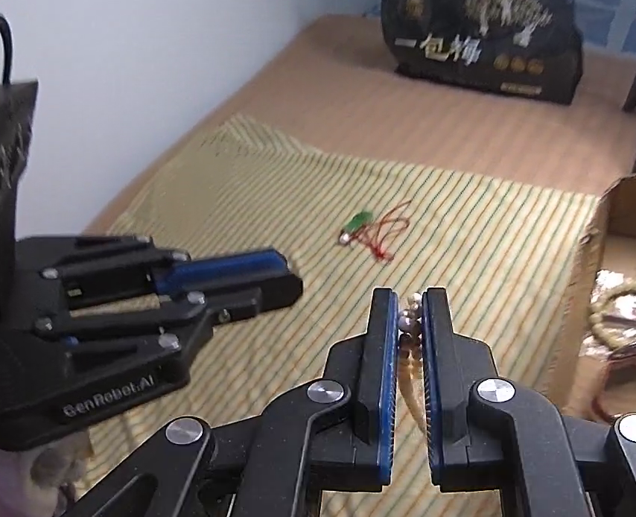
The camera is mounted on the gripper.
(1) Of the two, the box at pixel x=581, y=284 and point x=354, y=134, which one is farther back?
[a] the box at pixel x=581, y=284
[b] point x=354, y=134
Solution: b
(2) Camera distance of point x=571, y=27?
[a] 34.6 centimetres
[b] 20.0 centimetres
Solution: a
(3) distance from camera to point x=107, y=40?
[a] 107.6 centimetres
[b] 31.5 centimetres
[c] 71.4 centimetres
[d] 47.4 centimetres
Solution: d
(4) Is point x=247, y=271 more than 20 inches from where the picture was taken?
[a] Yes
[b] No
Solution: b
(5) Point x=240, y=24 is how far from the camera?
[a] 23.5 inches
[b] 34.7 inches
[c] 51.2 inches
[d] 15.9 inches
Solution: a
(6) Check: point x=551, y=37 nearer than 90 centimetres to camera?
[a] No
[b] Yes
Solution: b
